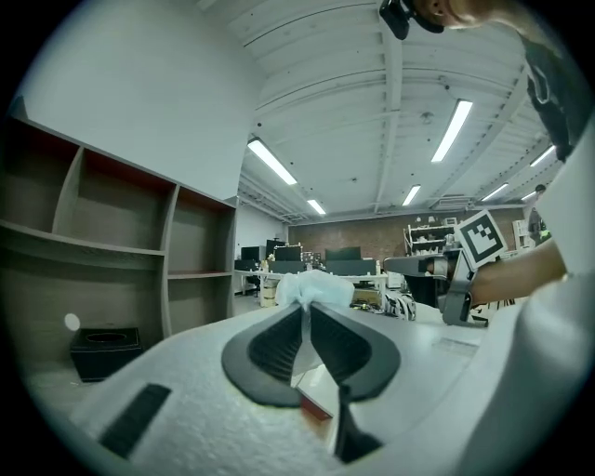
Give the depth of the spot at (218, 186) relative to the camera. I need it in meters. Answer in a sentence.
The estimated depth of the spot at (218, 186) from the camera is 0.612 meters.
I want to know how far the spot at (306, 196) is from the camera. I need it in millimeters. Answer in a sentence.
From the viewpoint of this photo, the spot at (306, 196) is 3764 millimeters away.
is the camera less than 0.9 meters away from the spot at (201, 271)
yes
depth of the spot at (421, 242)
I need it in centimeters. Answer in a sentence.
In this image, the depth of the spot at (421, 242) is roughly 349.7 centimeters.
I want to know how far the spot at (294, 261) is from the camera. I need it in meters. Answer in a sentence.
From where the picture was taken, the spot at (294, 261) is about 2.522 meters away.
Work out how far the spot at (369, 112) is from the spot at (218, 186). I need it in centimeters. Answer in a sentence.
Between the spot at (369, 112) and the spot at (218, 186), the distance is 205.8 centimeters.
